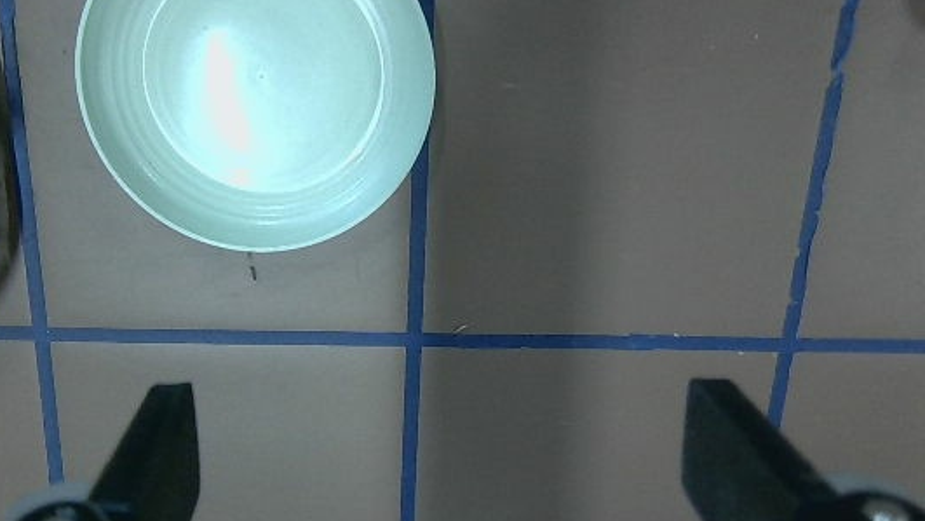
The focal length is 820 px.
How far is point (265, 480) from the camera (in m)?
0.558
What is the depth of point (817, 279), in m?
0.511
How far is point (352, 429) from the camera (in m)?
0.545
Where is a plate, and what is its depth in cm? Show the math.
Position in the image: (253, 65)
Endpoints: (75, 71), (434, 71)
Size in pixels = 434 - 75 = 359 px
Actual size ≈ 19.8 cm
Distance from the camera = focal length × actual size / size in pixels = 820 × 19.8 / 359 = 45.2 cm
